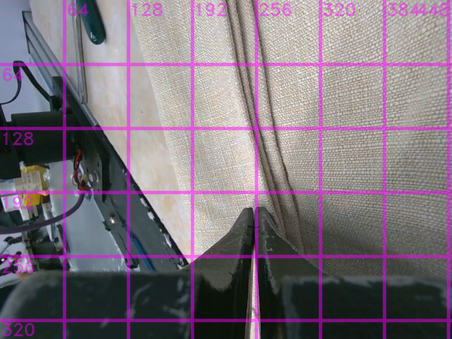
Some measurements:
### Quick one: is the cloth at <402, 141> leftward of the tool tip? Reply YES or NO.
NO.

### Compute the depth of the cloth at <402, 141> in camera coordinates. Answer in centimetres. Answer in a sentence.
That's 9.1 cm.

